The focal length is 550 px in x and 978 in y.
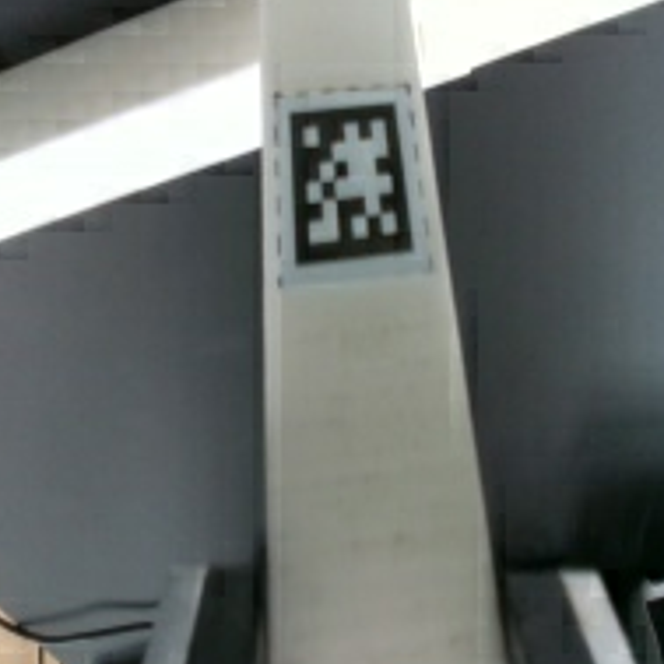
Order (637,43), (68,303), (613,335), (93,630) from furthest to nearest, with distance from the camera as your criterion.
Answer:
(93,630)
(613,335)
(68,303)
(637,43)

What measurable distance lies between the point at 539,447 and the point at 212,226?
0.239 metres

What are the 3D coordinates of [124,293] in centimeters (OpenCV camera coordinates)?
(-10.4, -1.1, 28.0)

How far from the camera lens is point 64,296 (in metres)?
0.278

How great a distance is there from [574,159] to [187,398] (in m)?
0.219

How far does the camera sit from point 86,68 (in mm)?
202

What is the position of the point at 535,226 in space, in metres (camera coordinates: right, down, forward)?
(0.101, -0.029, 0.272)

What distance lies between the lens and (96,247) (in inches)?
10.39

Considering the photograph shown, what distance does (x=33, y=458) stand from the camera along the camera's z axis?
346 millimetres

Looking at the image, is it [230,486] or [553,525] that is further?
[553,525]

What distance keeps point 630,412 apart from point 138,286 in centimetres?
30.6

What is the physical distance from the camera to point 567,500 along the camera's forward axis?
16.34 inches

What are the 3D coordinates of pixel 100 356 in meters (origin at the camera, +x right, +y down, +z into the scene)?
(-0.125, 0.007, 0.303)

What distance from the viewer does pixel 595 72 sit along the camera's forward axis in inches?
9.01

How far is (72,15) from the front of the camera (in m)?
0.205

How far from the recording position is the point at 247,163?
0.243 m

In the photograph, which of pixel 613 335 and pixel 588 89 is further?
pixel 613 335

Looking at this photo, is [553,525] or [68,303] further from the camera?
[553,525]

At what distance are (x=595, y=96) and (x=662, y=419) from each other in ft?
0.634

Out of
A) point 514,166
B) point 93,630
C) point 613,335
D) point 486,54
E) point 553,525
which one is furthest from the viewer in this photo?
point 93,630

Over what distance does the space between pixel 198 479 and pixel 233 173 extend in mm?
163

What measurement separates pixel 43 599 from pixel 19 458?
128mm

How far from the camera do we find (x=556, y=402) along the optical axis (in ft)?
1.148
